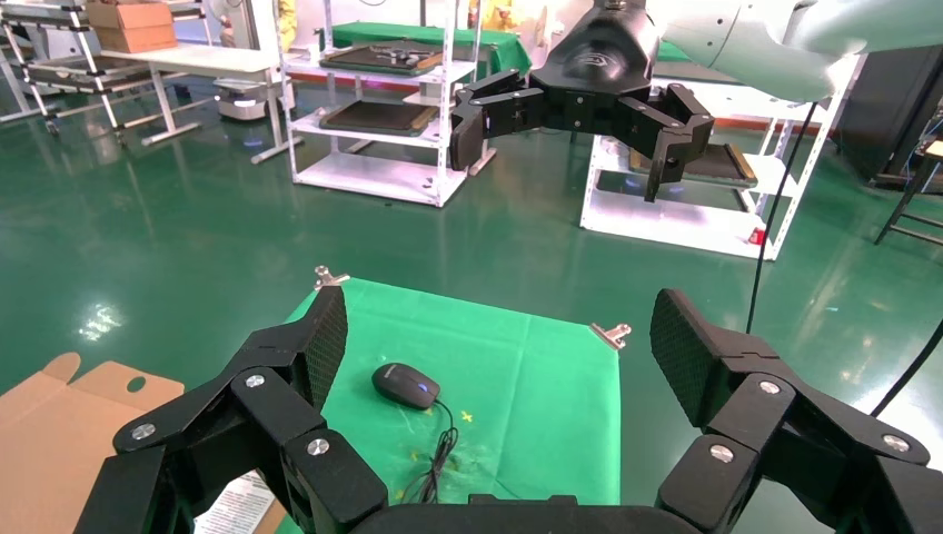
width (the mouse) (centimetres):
5
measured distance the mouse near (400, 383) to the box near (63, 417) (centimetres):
47
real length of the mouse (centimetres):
10
